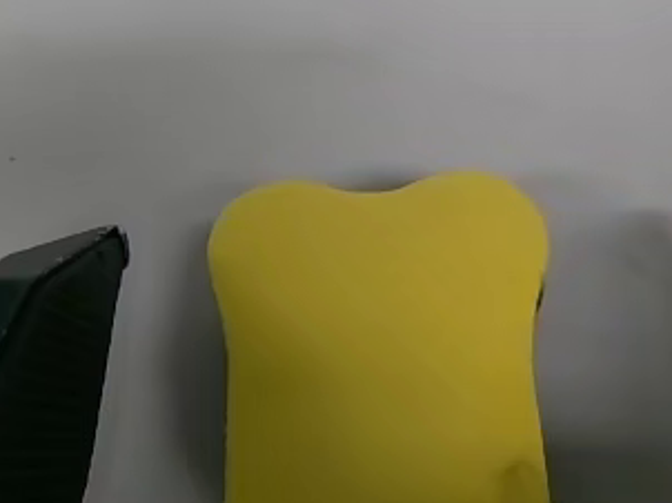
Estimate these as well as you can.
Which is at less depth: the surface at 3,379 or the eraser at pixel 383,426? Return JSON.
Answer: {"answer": "surface at 3,379"}
